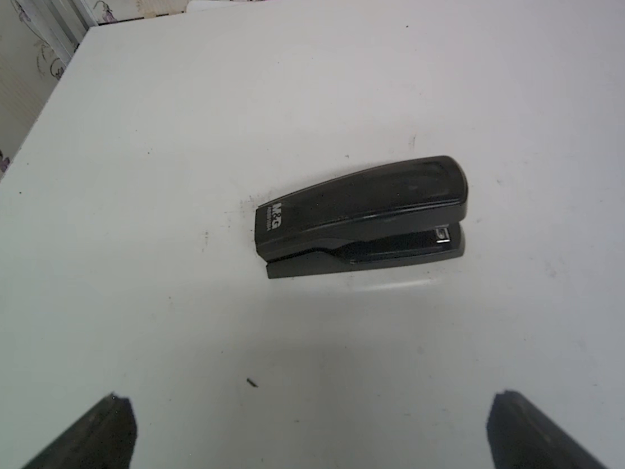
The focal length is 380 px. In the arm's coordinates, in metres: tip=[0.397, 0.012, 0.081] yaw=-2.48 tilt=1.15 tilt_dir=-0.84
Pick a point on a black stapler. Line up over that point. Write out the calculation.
Black stapler: pixel (381, 217)
Going straight down, the gripper lands at: (340, 452)
Error right in the image ≈ 0.025 m
Error up in the image ≈ 0.079 m
Image right, in the arm's axes = (cos(yaw), sin(yaw)) = (cos(-2.48), sin(-2.48)) = (-0.789, -0.614)
Image up, in the arm's axes = (-sin(yaw), cos(yaw)) = (0.614, -0.789)
Move = error right × image right + error up × image up = 0.025 × (-0.789, -0.614) + 0.079 × (0.614, -0.789) = (0.029, -0.078) m
New position = tip + move = (0.397, 0.012) + (0.029, -0.078) = (0.426, -0.066) m
Length of the move = √(0.029² + (-0.078)²) = 0.083 m
Lined up already (within 0.02 m)? 0.083 ≥ 0.02, so no
